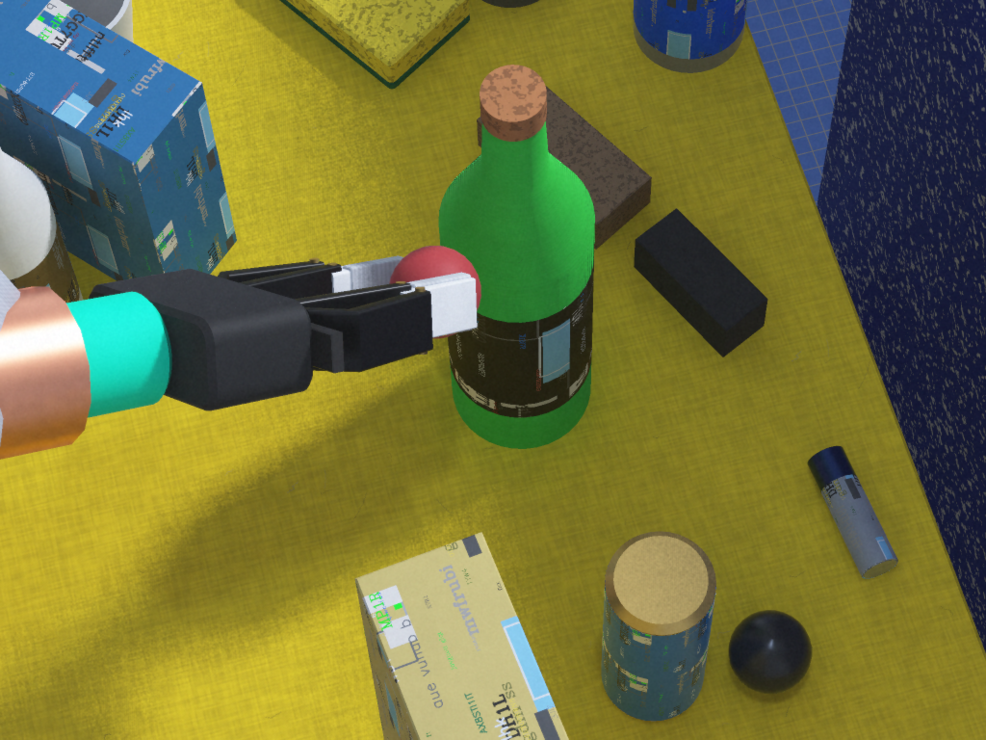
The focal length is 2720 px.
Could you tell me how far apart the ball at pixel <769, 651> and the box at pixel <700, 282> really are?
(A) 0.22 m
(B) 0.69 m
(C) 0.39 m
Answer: A
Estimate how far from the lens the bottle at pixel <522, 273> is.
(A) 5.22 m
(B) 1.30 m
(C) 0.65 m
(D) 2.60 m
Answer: B
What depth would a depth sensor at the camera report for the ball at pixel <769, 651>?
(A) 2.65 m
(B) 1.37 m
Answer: B
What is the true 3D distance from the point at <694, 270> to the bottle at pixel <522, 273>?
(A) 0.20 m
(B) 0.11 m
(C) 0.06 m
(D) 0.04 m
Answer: A
